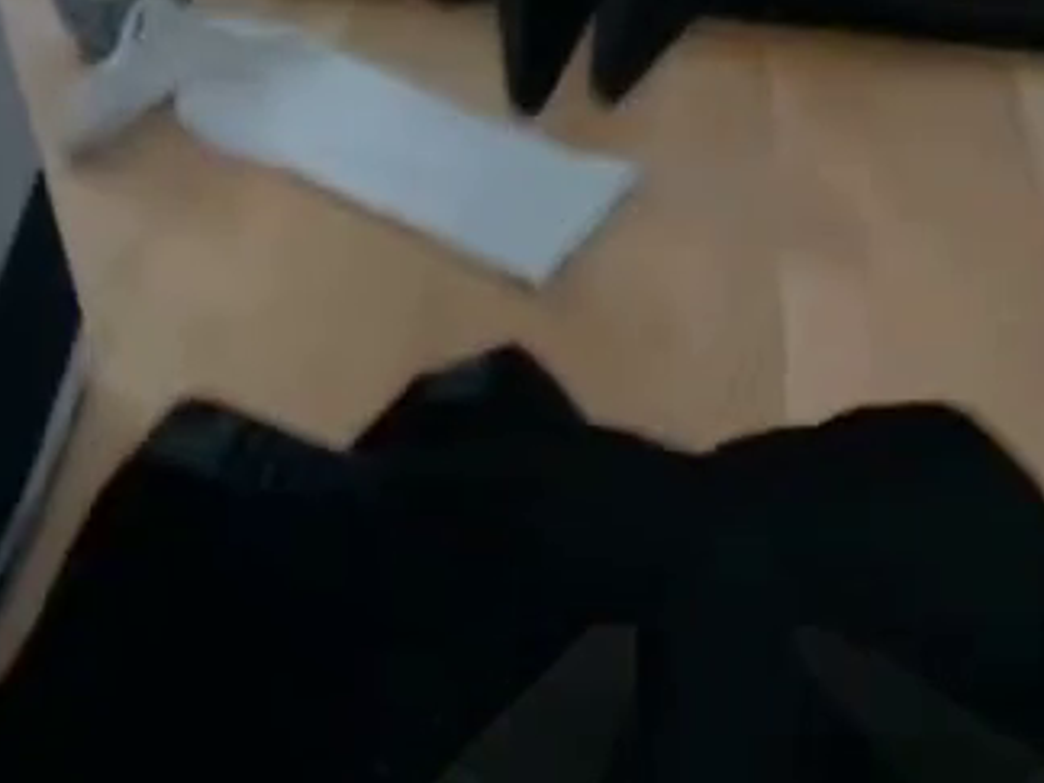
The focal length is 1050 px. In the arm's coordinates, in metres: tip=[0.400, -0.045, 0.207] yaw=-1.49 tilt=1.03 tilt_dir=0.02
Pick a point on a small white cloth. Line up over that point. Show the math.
Small white cloth: at (388, 156)
Where the gripper would land: below the picture
Offset right in the picture ≈ -0.102 m
Offset up in the picture ≈ 0.369 m
Picture right, in the arm's axes = (cos(yaw), sin(yaw)) = (cos(-1.49), sin(-1.49)) = (0.081, -0.997)
Picture up, in the arm's axes = (-sin(yaw), cos(yaw)) = (0.997, 0.081)
Move = offset right × picture right + offset up × picture up = -0.102 × (0.081, -0.997) + 0.369 × (0.997, 0.081) = (0.360, 0.132) m
Target = tip + move = (0.400, -0.045) + (0.360, 0.132) = (0.760, 0.087) m
Distance to move = √(0.360² + 0.132²) = 0.383 m
Lined up before the move (within 0.02 m)? 0.383 ≥ 0.02, so no
